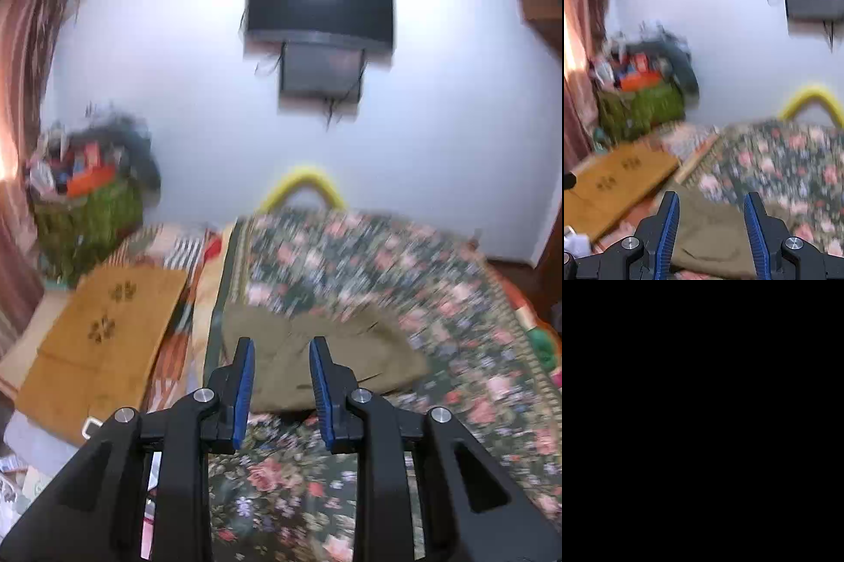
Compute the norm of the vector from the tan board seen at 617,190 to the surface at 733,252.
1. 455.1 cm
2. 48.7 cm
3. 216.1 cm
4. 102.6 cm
2
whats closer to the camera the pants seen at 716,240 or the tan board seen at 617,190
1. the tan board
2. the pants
2
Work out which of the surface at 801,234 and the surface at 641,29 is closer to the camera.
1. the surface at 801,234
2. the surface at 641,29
1
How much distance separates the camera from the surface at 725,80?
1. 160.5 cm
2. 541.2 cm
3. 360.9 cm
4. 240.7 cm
1
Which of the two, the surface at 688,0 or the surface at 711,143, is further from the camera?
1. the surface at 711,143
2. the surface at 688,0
2
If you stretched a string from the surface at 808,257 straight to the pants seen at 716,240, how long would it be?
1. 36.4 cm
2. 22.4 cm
1
